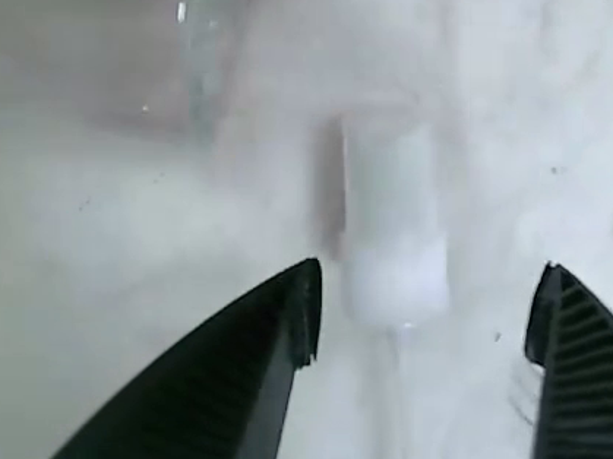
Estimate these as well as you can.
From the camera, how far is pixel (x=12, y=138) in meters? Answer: approximately 0.146 m
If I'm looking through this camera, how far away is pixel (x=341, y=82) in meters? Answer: approximately 0.130 m
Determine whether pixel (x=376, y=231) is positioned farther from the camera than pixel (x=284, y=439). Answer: no
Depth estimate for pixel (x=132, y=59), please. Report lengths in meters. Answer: approximately 0.134 m
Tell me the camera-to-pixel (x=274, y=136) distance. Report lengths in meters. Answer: approximately 0.138 m
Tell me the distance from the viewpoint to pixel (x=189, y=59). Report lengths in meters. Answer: approximately 0.132 m
